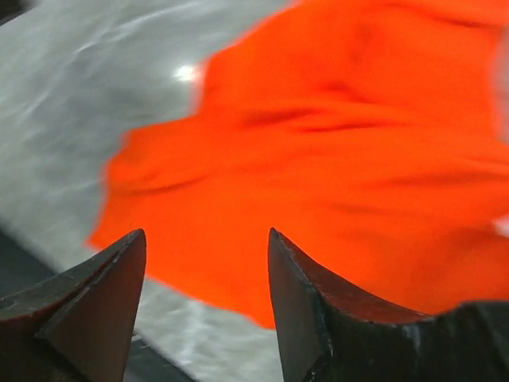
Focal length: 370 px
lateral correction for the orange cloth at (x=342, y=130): right by 0.104 m
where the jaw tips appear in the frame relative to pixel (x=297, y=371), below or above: above
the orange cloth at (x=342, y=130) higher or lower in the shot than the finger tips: higher
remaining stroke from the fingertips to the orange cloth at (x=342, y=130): 0.146 m
